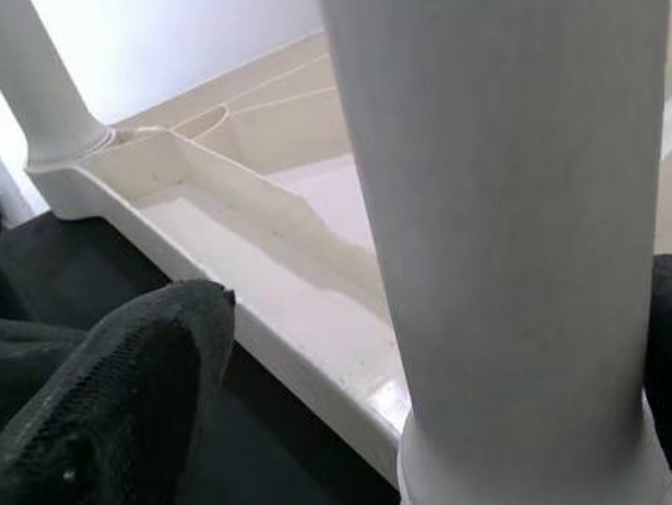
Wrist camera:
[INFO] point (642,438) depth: 8.0 centimeters.
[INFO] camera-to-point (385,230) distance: 7.2 centimeters.
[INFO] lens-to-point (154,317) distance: 7.9 centimeters.
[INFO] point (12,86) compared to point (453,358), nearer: Point (453,358).
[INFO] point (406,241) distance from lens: 6.9 centimeters.
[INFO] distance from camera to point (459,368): 7.4 centimeters.
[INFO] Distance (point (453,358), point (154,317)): 3.8 centimeters.
